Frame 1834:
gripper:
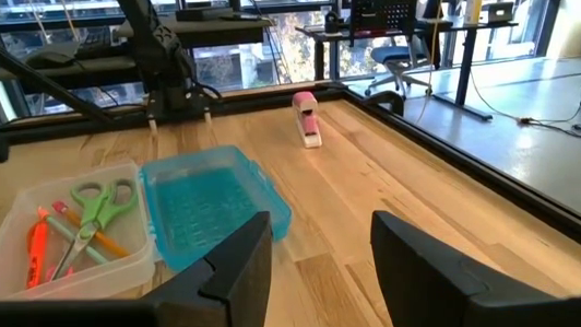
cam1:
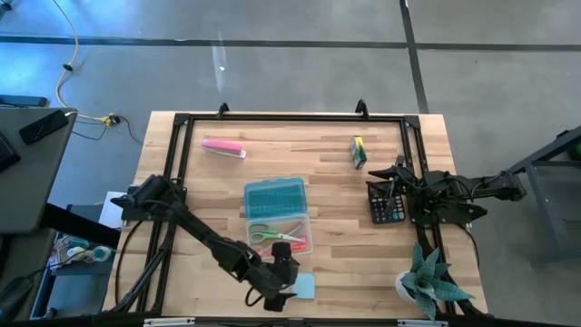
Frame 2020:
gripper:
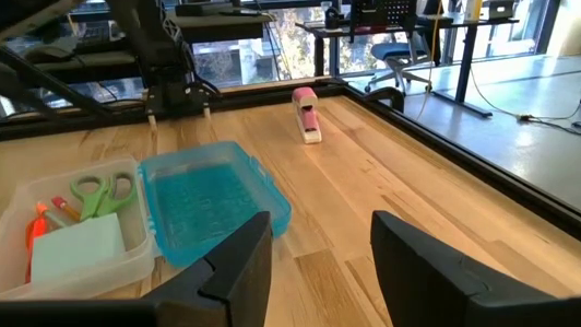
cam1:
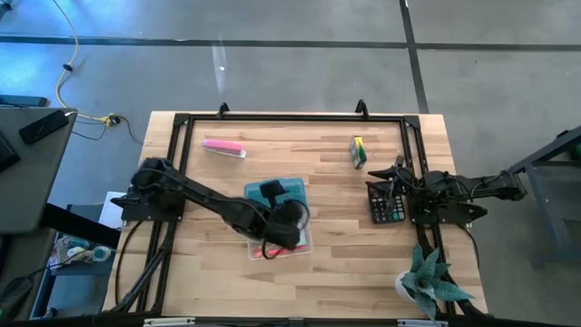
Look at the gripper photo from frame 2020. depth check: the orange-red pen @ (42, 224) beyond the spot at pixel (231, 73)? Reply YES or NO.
NO
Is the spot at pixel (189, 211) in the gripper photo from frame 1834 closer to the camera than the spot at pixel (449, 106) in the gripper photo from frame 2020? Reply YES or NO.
YES
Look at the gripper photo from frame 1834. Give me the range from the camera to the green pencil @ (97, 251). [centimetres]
36.3 centimeters
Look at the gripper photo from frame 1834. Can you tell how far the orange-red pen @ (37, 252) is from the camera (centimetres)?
36.0 centimeters
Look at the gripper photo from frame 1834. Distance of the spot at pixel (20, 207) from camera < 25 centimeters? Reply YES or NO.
NO
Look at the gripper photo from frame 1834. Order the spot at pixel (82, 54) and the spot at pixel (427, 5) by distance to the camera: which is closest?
the spot at pixel (82, 54)
